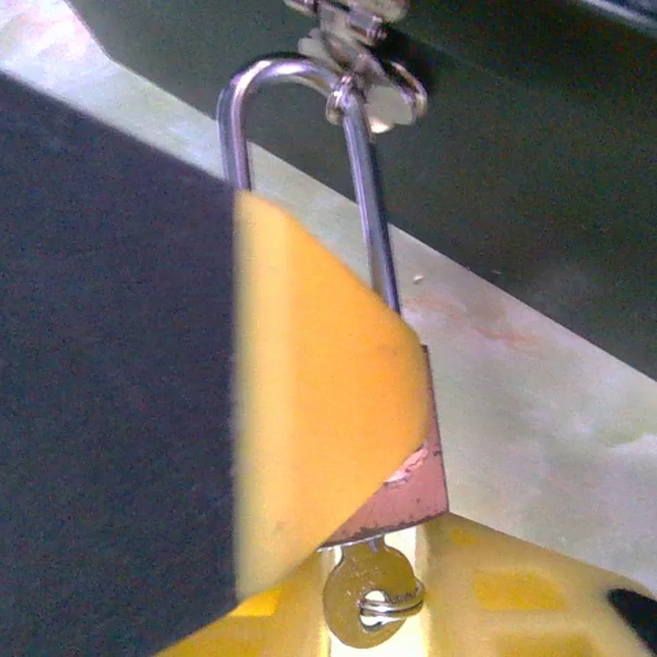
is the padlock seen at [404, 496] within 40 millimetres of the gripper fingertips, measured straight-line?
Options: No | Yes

Yes

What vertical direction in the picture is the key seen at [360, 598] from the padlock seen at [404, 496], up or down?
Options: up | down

down

